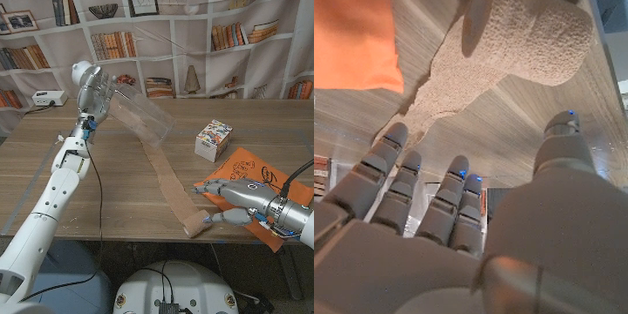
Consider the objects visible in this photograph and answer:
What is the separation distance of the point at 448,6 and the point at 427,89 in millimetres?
124

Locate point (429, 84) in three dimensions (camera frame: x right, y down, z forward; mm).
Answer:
(-50, -78, 307)

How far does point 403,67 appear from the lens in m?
0.280

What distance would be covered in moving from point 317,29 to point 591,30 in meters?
0.173

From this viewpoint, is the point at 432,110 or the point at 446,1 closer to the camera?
the point at 446,1

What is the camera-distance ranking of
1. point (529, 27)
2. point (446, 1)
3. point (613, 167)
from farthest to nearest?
point (613, 167)
point (446, 1)
point (529, 27)

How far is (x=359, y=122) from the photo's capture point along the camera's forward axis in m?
0.445

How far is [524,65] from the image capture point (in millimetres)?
181

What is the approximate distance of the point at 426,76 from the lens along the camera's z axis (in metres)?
0.297

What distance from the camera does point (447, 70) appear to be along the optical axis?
11.02 inches

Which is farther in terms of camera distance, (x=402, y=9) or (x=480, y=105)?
(x=480, y=105)

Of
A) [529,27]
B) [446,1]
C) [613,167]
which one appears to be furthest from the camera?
[613,167]

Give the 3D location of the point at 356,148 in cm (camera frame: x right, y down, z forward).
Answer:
(-28.0, -1.9, 60.5)

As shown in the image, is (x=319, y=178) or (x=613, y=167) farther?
(x=319, y=178)

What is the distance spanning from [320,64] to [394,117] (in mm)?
238

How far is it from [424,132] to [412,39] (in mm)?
224

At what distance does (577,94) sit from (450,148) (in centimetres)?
29.8

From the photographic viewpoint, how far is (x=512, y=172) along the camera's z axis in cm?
76.9

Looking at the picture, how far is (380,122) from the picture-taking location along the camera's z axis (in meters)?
0.440

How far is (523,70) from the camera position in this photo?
0.615 feet

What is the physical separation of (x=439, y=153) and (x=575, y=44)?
1.527 feet

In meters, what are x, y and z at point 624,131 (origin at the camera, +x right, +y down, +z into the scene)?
(0.234, -0.035, 0.425)

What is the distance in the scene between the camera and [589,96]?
326 mm
